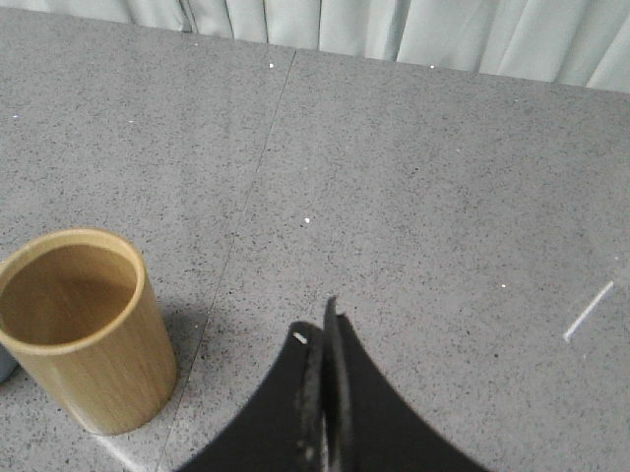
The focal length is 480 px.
Point 344,190 — depth?

50.7 centimetres

Find the depth of point 477,310.

42.3 centimetres

Determine the distance from point 278,112 to point 195,379.

33.4 centimetres

Can you tell how far point 79,284 is from the camera?

31.4 centimetres

What's farther from the viewpoint: point 510,54 or point 195,379?

point 510,54

